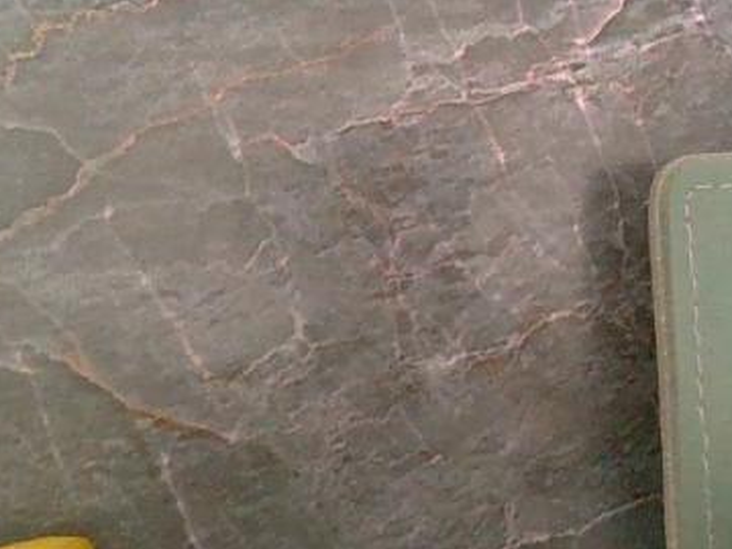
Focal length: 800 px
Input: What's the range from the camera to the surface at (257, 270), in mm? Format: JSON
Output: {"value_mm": 98}
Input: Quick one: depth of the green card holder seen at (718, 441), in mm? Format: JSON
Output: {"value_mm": 95}
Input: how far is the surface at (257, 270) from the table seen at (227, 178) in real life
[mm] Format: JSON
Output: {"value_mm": 11}
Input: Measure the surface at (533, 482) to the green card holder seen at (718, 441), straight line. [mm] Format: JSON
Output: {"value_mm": 24}
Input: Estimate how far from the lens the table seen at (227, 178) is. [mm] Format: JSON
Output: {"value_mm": 98}
